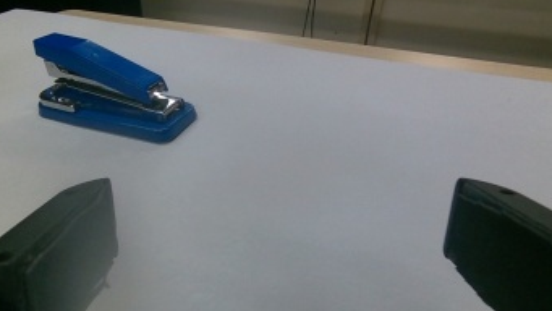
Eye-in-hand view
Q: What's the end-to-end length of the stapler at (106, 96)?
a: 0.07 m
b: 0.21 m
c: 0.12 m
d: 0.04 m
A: c: 0.12 m
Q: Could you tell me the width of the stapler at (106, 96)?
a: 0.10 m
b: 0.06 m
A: b: 0.06 m
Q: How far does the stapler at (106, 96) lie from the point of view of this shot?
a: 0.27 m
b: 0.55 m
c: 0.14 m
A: a: 0.27 m
